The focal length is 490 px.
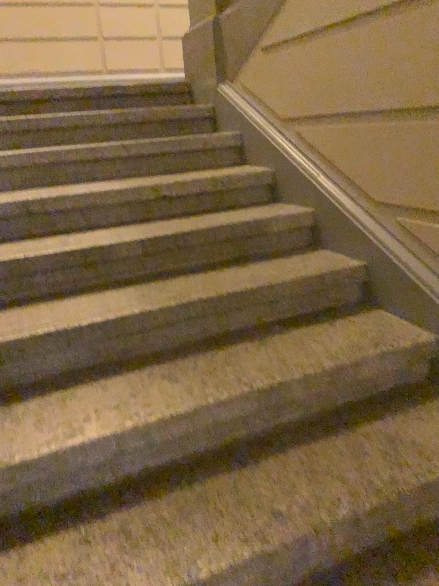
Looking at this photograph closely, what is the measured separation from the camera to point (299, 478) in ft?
3.79

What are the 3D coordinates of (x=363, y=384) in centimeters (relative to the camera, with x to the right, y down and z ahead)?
(42, 28, 142)

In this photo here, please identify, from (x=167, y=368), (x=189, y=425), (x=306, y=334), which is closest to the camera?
(x=189, y=425)

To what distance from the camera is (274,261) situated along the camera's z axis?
5.80 feet

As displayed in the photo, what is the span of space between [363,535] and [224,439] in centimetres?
39

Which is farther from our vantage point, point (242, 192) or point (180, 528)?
point (242, 192)

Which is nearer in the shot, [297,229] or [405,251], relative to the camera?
[405,251]

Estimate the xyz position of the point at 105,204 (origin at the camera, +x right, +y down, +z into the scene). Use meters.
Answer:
(-0.47, -0.34, 2.02)

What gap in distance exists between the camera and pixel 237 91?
8.11 ft

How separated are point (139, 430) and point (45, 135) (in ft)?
5.83

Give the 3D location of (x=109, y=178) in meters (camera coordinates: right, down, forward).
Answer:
(-0.49, -0.49, 2.21)

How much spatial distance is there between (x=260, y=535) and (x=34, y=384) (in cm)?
72

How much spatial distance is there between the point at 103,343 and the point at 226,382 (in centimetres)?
39

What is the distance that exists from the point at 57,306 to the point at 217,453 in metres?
0.63

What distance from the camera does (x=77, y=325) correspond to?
4.64 ft

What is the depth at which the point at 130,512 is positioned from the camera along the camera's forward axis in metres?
1.06

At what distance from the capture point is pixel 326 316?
65.7 inches

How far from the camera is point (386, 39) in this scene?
1523 mm

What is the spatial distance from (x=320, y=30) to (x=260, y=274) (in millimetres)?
975

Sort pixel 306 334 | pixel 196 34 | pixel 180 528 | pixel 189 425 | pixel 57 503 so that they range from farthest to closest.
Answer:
pixel 196 34 → pixel 306 334 → pixel 189 425 → pixel 57 503 → pixel 180 528

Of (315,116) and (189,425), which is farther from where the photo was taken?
(315,116)

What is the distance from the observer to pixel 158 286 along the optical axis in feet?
5.10

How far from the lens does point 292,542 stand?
101 cm
